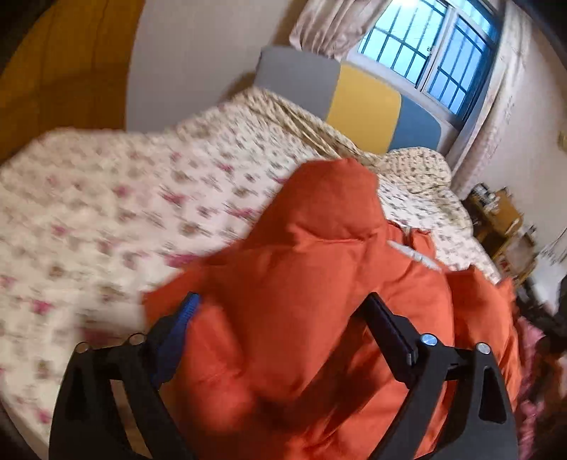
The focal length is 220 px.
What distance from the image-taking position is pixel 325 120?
36.62 inches

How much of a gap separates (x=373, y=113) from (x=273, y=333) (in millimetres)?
1167

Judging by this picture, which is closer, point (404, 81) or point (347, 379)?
point (347, 379)

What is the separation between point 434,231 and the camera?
1.582 feet

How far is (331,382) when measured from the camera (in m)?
0.090

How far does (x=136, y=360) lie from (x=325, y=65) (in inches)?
46.58

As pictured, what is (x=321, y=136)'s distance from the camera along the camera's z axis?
93.4 cm

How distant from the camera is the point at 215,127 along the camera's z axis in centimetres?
56.0

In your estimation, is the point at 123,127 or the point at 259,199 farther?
the point at 123,127

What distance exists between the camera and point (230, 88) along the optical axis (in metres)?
1.090

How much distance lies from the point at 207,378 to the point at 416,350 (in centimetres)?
9.1

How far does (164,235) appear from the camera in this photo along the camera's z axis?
0.223m

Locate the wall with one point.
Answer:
(536, 112)

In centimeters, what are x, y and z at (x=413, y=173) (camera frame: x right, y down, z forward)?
(74.4, -36.7, 106.6)

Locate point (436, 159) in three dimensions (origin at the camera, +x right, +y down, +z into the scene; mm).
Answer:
(915, -469, 1026)

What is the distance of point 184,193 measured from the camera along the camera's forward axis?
11.13 inches

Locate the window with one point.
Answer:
(425, 46)

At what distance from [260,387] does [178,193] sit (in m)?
0.271

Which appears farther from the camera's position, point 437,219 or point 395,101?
point 395,101
